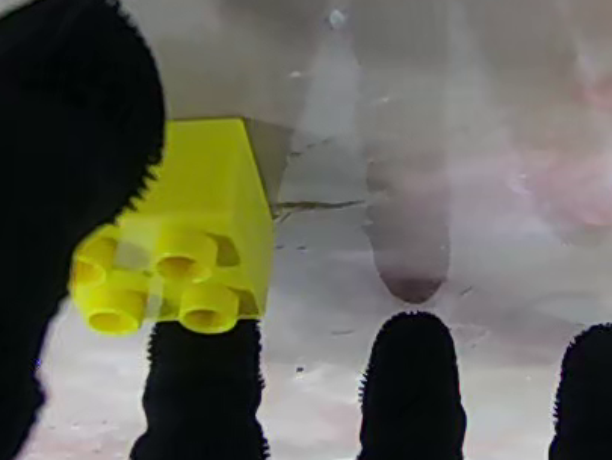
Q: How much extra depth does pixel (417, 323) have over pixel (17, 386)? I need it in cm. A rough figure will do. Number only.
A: 10
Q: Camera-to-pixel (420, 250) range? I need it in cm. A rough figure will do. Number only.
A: 17
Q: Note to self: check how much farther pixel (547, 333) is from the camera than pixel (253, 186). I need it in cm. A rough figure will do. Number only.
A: 5
